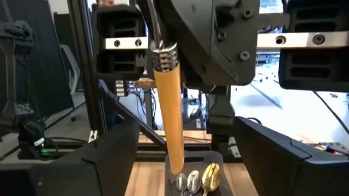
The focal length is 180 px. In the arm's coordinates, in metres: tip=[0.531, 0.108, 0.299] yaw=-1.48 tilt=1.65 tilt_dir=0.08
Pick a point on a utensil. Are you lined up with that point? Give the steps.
Utensil: pixel (169, 109)
Where the gripper would land if lowered vertically: (190, 127)
Error right in the image ≈ -0.010 m
Error up in the image ≈ -0.024 m, after correcting for the viewing angle (in raw pixels, the point is above the landing spot)
Image right, in the arm's axes = (cos(yaw), sin(yaw)) = (cos(-1.48), sin(-1.48)) = (0.091, -0.996)
Image up, in the arm's axes = (-sin(yaw), cos(yaw)) = (0.996, 0.091)
Move = error right × image right + error up × image up = -0.010 × (0.091, -0.996) + (-0.024) × (0.996, 0.091) = (-0.025, 0.008) m
New position = tip + move = (0.531, 0.108) + (-0.025, 0.008) = (0.506, 0.116) m
Length of the move = √((-0.025)² + 0.008²) = 0.026 m
Lined up (within 0.02 m)? 0.026 ≥ 0.02, so no
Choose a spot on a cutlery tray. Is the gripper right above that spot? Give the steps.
Cutlery tray: pixel (215, 157)
Where the gripper would land if lowered vertically: (190, 127)
Error right in the image ≈ 0.079 m
Error up in the image ≈ 0.294 m, after correcting for the viewing angle (in raw pixels, the point is below the landing spot)
Image right, in the arm's axes = (cos(yaw), sin(yaw)) = (cos(-1.48), sin(-1.48)) = (0.091, -0.996)
Image up, in the arm's axes = (-sin(yaw), cos(yaw)) = (0.996, 0.091)
Move = error right × image right + error up × image up = 0.079 × (0.091, -0.996) + 0.294 × (0.996, 0.091) = (0.300, -0.052) m
New position = tip + move = (0.531, 0.108) + (0.300, -0.052) = (0.831, 0.056) m
Length of the move = √(0.300² + (-0.052)²) = 0.304 m
Lined up (within 0.02 m)? 0.304 ≥ 0.02, so no
